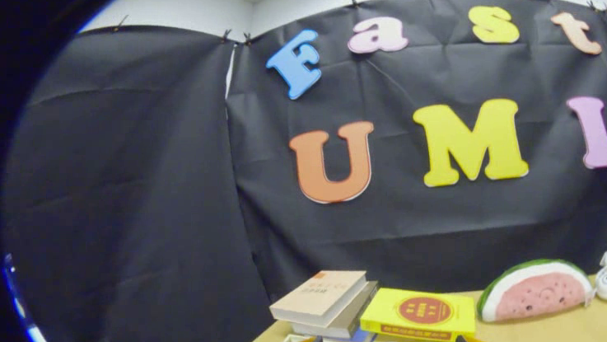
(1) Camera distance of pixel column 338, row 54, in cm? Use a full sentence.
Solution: Pixel column 338, row 54 sits 100.7 centimeters from the camera.
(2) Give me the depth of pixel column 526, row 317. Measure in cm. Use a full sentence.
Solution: Pixel column 526, row 317 is at a depth of 35.6 centimeters.
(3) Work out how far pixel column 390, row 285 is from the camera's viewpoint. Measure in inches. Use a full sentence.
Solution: From the viewpoint of this photo, pixel column 390, row 285 is 32.3 inches away.
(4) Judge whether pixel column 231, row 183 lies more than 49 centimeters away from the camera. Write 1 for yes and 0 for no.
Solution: 1
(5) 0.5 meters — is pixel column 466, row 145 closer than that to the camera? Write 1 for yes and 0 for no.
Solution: 0
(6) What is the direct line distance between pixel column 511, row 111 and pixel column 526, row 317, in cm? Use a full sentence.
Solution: As the crow flies, pixel column 511, row 111 to pixel column 526, row 317 is 73.4 centimeters.
